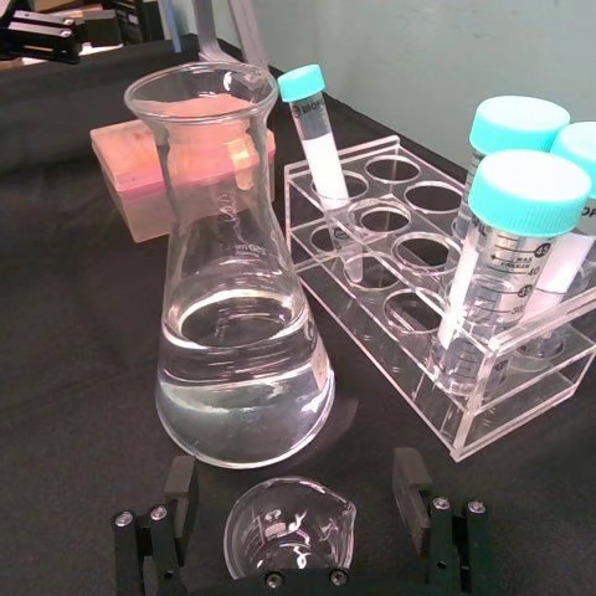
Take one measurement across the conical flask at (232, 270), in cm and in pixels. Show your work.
Actual span ≈ 15.7 cm
Edge pixels: (211, 64), (252, 466)
Apparent span = √((252 − 211)² + (466 − 64)²) = 404 px
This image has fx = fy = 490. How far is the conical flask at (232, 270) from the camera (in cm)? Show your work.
Distance from the camera = focal length × actual span ÷ apparent span = 490 × 15.7 ÷ 404 = 19.0 cm
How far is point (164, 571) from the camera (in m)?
0.116
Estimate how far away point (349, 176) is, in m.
0.272
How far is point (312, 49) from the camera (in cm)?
97.4
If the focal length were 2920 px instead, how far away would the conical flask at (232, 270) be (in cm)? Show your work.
Distance from the camera = focal length × actual span ÷ apparent span = 2920 × 15.7 ÷ 404 = 113.5 cm
